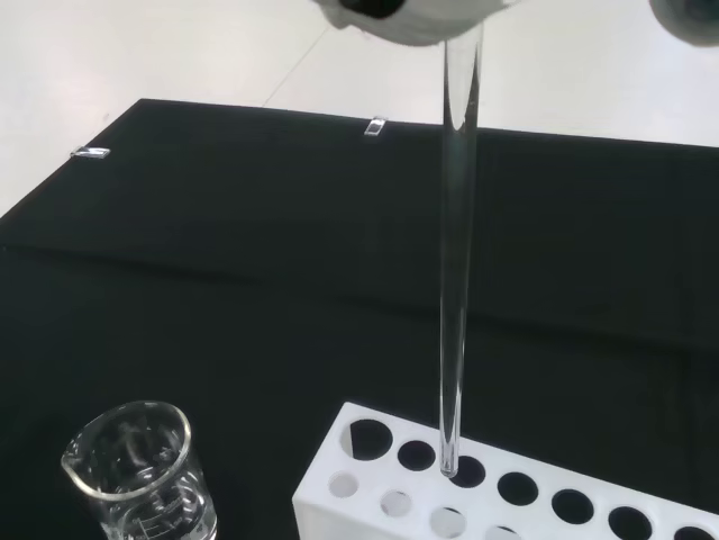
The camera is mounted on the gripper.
[request] Ranking the white test tube rack at [528, 502] and the spot at pixel [416, 119] by distance from the camera, which comes out farther?
[reply] The spot at pixel [416, 119]
[request] Ranking the spot at pixel [225, 349] and the spot at pixel [562, 43] by distance from the camera, which comes out farther?
[reply] The spot at pixel [562, 43]
[request] Ranking the spot at pixel [682, 437] and the spot at pixel [419, 287] by distance from the camera, which comes out farther?
[reply] The spot at pixel [419, 287]
[request] Ranking the spot at pixel [352, 361] and the spot at pixel [504, 115] by distance from the camera, which comes out farther?
[reply] The spot at pixel [504, 115]
[request] How far would I have to move to get from the spot at pixel [562, 43] to the spot at pixel [419, 287] in a straight line?
[reply] Roughly 603 mm
